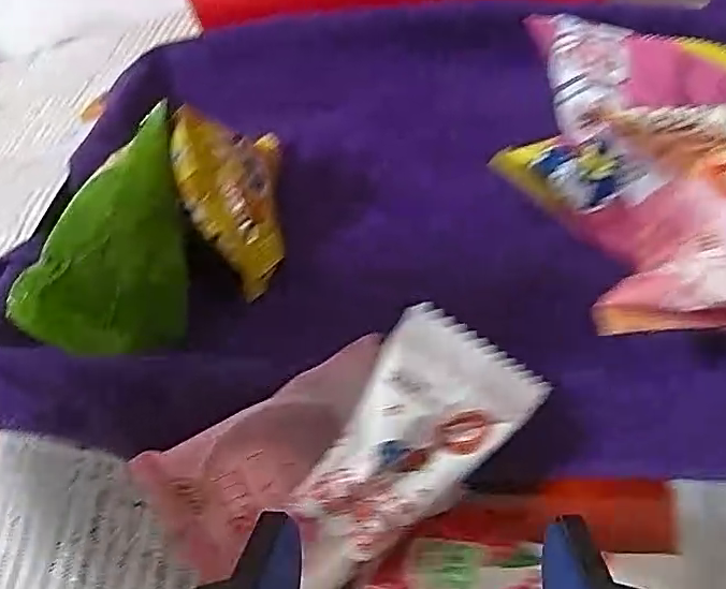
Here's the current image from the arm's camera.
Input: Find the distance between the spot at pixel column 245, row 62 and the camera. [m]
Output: 0.324
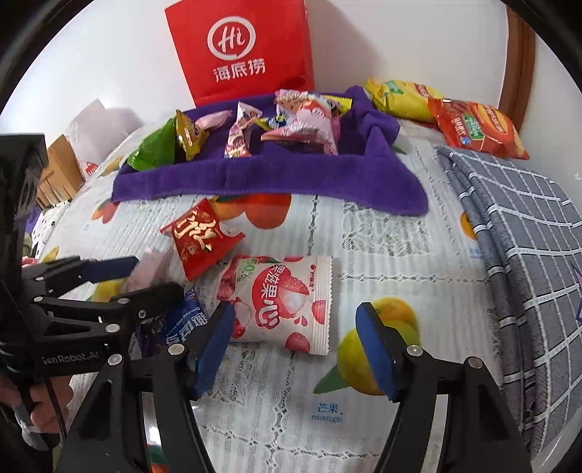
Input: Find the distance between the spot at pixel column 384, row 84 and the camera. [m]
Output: 0.276
